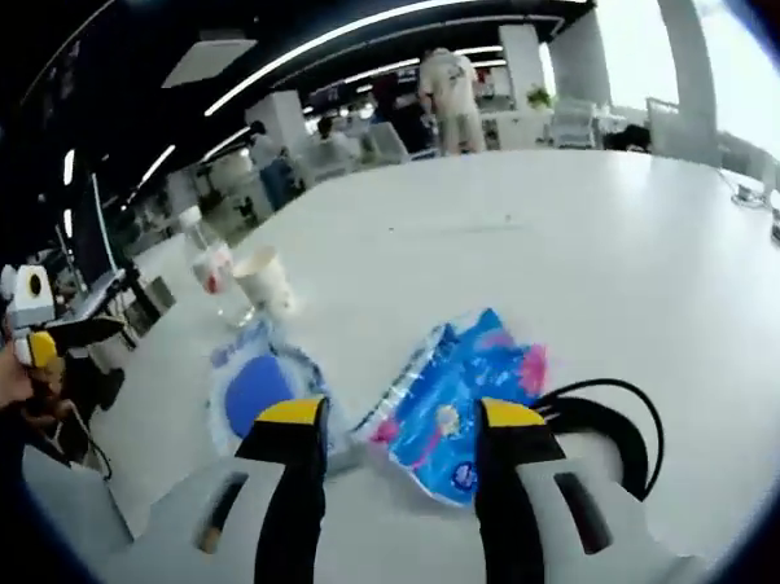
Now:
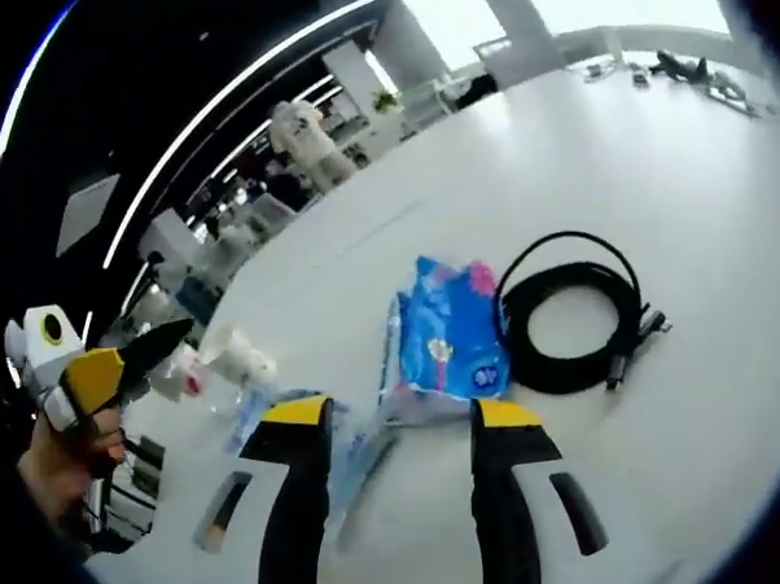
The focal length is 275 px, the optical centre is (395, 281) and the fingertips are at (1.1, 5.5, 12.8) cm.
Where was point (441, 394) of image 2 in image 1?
[413, 477]
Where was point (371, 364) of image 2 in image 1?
[382, 374]
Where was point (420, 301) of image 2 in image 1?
[462, 356]
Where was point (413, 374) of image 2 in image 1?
[404, 439]
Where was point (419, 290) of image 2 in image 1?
[467, 343]
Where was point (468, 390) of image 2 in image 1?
[442, 482]
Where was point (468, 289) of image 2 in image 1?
[515, 368]
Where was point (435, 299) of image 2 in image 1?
[477, 363]
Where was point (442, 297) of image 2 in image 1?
[484, 363]
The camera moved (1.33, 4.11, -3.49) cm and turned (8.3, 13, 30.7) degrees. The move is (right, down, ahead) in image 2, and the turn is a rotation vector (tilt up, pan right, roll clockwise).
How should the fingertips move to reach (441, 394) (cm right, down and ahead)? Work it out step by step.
Match in image 1: (413, 477)
Lens distortion: too large to triangulate
Depth ≈ 14.1 cm
Right of the camera ≈ 2.5 cm
Down from the camera ≈ 6.2 cm
From the fingertips = (right, down, depth) − fingertips = (2.5, 6.2, 14.1) − (1.1, 5.5, 12.8) = (1.4, 0.7, 1.3) cm
Between the fingers? maybe
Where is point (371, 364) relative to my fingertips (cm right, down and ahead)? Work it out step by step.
Match in image 1: (382, 374)
Lens distortion: small
Corrected for the turn = (382, 374) rotated by (-8.3, -13, -30.7) degrees = (383, 431)
Shift in y = 431 − 364 = 67 px
Pixels from centre = 431 − 281 = 150 px
Depth = (focal length × move down − pixels from centre × move ahead) ÷ shift = (275 × 4.11 − 150 × (-3.49)) ÷ 67 = (1130.25 − (-523.5)) ÷ 67 = 1653.75 ÷ 67 = 24.7 cm
Right of the camera ≈ -2.2 cm
Down from the camera ≈ 7.7 cm
From the fingertips = (right, down, depth) − fingertips = (-2.2, 7.7, 24.7) − (1.1, 5.5, 12.8) = (-3.3, 2.2, 11.9) cm
Between the fingers? no
